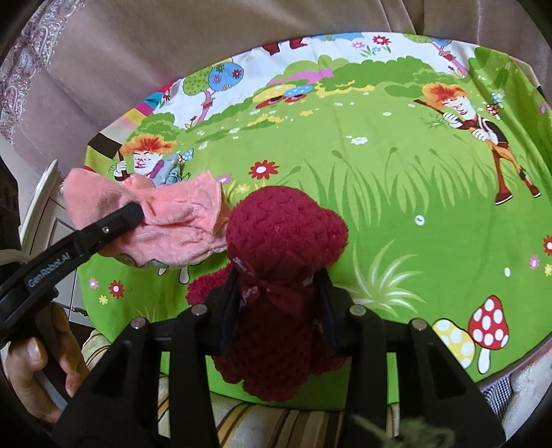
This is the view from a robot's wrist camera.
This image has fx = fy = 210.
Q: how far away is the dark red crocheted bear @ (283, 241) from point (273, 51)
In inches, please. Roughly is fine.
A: The distance is about 20in.
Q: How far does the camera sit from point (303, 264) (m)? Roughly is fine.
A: Depth: 0.09m.
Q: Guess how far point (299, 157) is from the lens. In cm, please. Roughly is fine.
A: I'd say 26cm.
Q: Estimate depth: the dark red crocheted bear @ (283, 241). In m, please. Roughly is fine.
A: Roughly 0.09m.
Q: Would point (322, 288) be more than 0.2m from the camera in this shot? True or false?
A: False
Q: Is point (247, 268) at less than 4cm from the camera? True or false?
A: False
